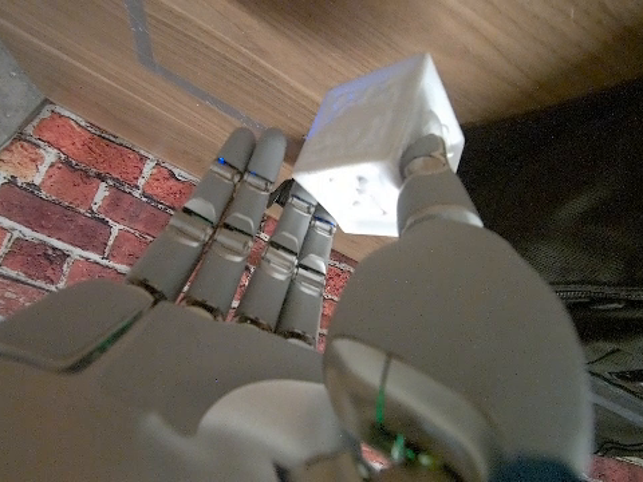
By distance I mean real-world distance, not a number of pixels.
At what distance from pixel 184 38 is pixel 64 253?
430mm

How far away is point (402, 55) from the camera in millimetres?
221

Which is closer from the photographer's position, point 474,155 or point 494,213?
point 494,213

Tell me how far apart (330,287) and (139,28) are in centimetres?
48.8

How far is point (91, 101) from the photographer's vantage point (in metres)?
0.42

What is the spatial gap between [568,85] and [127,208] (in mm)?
603

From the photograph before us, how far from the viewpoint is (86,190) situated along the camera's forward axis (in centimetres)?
49.0

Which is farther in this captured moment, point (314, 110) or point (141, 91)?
point (141, 91)

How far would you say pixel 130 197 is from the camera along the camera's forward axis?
523 millimetres

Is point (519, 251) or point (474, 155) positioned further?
point (474, 155)

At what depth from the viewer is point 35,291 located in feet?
1.48

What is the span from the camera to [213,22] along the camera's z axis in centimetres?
24.1

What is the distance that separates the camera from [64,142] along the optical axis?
47.8cm

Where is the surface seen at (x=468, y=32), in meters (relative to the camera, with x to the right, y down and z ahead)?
(0.088, -0.117, 0.198)

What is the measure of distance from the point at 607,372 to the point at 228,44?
1.168ft

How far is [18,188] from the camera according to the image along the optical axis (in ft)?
1.44

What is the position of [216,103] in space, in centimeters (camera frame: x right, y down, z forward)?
(-12.2, -14.5, 33.5)
